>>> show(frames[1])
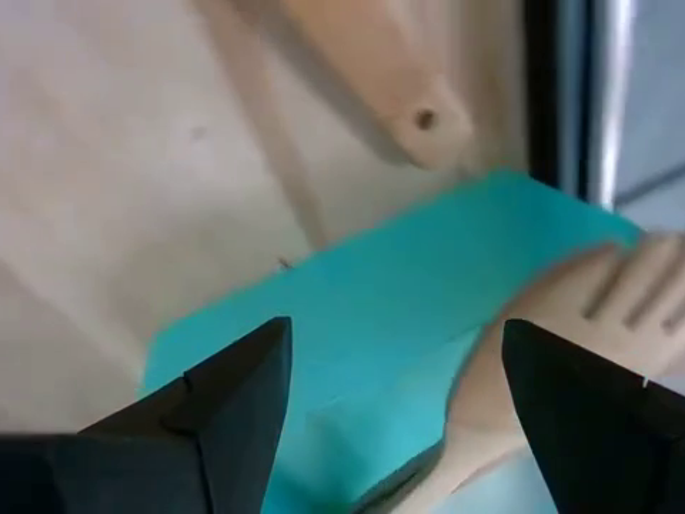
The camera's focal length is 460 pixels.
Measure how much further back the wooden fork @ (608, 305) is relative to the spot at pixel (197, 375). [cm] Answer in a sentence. The front-to-back separation from the spot at pixel (197, 375) back to the wooden fork @ (608, 305) is 7.7 cm.
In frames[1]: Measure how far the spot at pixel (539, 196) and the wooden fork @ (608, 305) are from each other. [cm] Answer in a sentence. Taking depth into account, the spot at pixel (539, 196) and the wooden fork @ (608, 305) are 5.1 cm apart.
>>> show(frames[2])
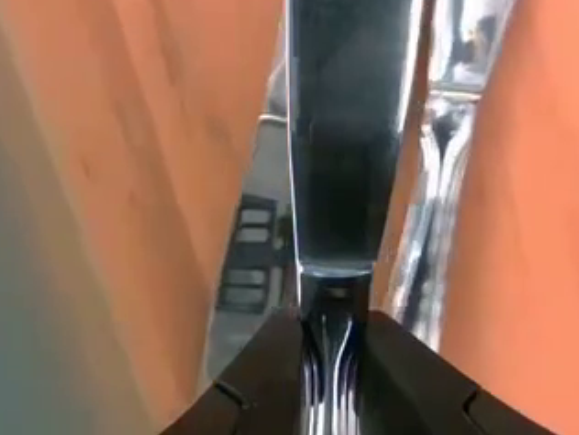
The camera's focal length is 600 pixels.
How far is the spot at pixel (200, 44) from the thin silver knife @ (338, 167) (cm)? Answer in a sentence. The actual distance between the spot at pixel (200, 44) and the thin silver knife @ (338, 167) is close to 7.3 cm.
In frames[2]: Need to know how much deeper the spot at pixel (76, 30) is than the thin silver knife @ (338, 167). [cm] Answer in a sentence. Along the viewing axis, the spot at pixel (76, 30) lies beyond the thin silver knife @ (338, 167) by 5.9 cm.
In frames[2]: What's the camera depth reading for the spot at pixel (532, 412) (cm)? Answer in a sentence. By my estimate, the spot at pixel (532, 412) is 15.0 cm from the camera.
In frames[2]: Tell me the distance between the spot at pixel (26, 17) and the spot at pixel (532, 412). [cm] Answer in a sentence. The estimated distance from the spot at pixel (532, 412) to the spot at pixel (26, 17) is 16.7 cm.
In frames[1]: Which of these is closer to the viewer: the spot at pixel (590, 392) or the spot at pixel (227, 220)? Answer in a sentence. Weighing the spot at pixel (590, 392) against the spot at pixel (227, 220) for camera distance, the nearer is the spot at pixel (590, 392).
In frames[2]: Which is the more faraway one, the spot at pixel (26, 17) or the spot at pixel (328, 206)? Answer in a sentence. Of the spot at pixel (26, 17) and the spot at pixel (328, 206), the camera is farther from the spot at pixel (26, 17).
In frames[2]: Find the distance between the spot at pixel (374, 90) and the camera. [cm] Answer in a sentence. The z-distance from the camera to the spot at pixel (374, 90) is 9.6 cm.
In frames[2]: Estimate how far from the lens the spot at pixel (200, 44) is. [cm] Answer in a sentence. From the lens, the spot at pixel (200, 44) is about 15.3 cm away.
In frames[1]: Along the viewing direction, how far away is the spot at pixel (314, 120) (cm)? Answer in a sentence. The spot at pixel (314, 120) sits 15.2 cm from the camera.
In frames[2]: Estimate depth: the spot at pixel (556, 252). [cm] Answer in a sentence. The camera sees the spot at pixel (556, 252) at a depth of 14.6 cm.
